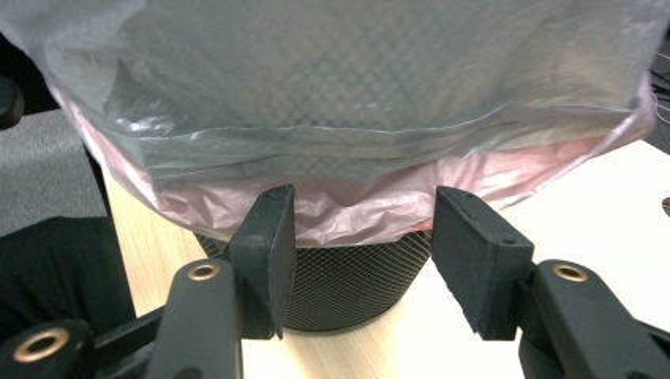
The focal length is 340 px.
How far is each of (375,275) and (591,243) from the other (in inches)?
10.34

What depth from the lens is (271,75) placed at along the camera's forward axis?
0.259 feet

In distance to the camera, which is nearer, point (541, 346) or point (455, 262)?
point (541, 346)

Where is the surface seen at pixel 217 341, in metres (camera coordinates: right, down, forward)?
(-0.017, 0.023, 0.050)

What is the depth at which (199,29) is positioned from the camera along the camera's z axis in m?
0.082

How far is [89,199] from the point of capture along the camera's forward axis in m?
1.084

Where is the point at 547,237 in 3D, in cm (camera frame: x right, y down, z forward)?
(20.9, 4.8, 33.5)

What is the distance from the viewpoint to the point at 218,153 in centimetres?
8.8

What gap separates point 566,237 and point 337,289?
262 millimetres

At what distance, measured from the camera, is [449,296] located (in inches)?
11.39

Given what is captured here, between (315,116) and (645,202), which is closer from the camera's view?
(315,116)

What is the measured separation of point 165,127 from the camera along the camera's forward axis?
3.41 inches

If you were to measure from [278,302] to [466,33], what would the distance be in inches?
3.09

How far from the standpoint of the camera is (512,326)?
73 millimetres

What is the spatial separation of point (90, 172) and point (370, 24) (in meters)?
1.353

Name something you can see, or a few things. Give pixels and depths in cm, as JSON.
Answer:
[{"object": "pink hem", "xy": [372, 209], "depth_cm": 9.9}]

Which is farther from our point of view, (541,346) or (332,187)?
(332,187)

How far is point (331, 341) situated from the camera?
0.262 metres
